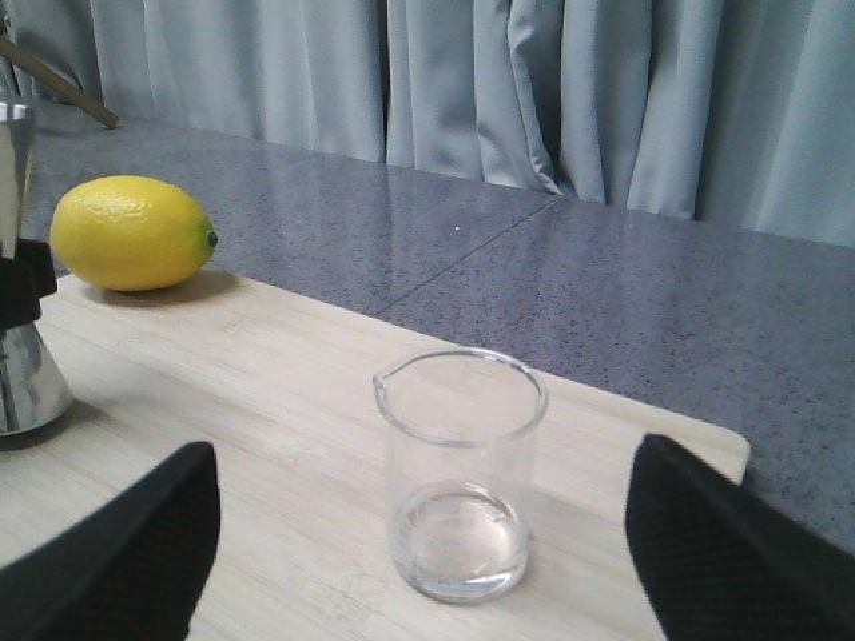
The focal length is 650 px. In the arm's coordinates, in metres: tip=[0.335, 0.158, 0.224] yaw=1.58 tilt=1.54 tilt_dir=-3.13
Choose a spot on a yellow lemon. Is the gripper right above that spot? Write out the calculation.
Yellow lemon: pixel (128, 233)
Going straight down, the gripper lands: below the picture
Offset right in the picture ~ -0.153 m
Offset up in the picture ~ 0.230 m
Picture right, in the arm's axes = (cos(yaw), sin(yaw)) = (cos(1.58), sin(1.58)) = (-0.009, 1.000)
Picture up, in the arm's axes = (-sin(yaw), cos(yaw)) = (-1.000, -0.009)
Move = offset right * picture right + offset up * picture up = -0.153 * (-0.009, 1.000) + 0.230 * (-1.000, -0.009) = (-0.229, -0.155) m
Goal = tip + move = (0.335, 0.158) + (-0.229, -0.155) = (0.106, 0.003) m
Distance to move = sqrt((-0.229)**2 + (-0.155)**2) = 0.277 m
Lined up (within 0.02 m)? 0.277 >= 0.02, so no
